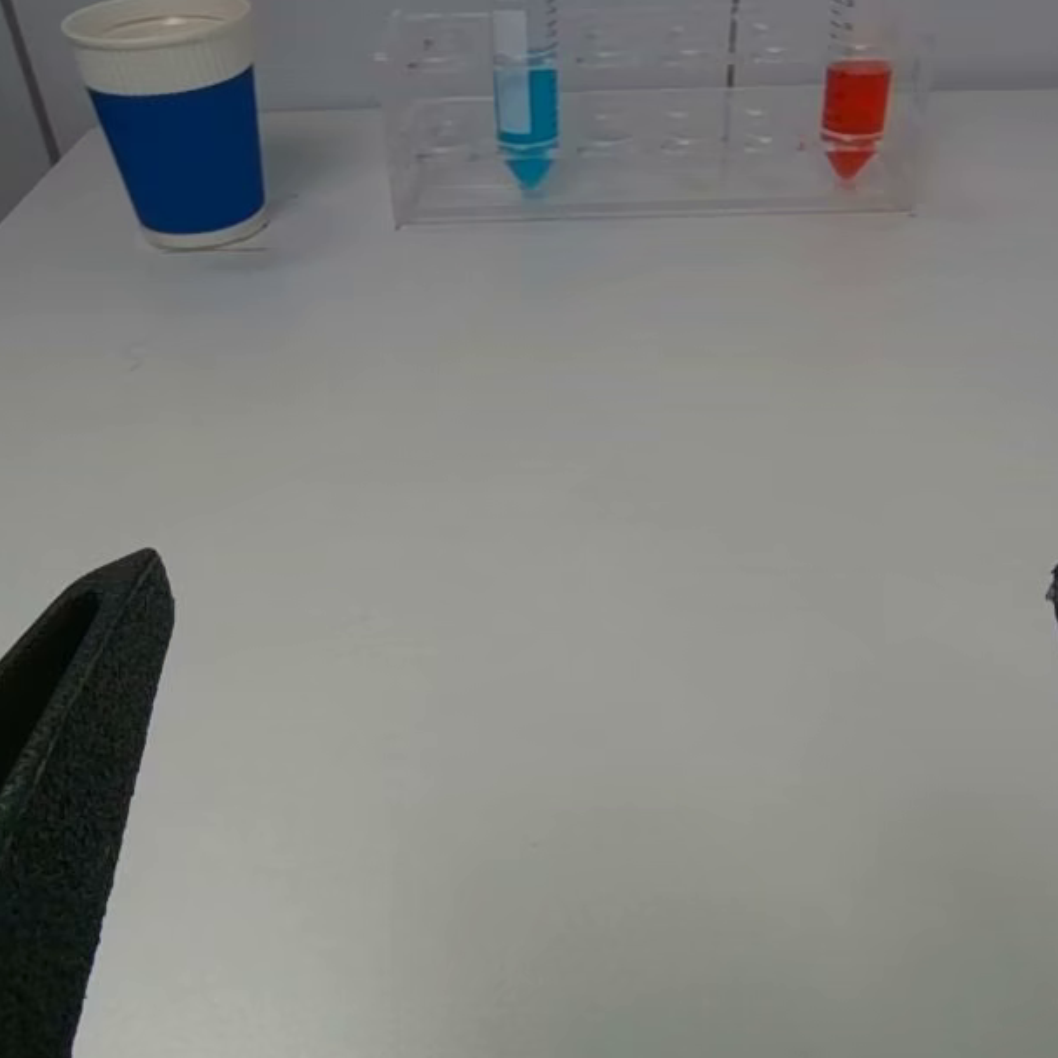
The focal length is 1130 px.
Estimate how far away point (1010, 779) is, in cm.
27.0
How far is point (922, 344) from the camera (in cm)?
42.2
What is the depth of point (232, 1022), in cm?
23.3
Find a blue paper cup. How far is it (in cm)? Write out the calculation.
Position in the image: (173, 162)
Endpoints: (104, 126), (257, 115)
Span in pixels = √((257 − 104)² + (126 − 115)²) = 153 px
True span ≈ 6.5 cm
Depth = focal length × true span ÷ span in pixels = 1130 × 6.5 ÷ 153 = 48.0 cm
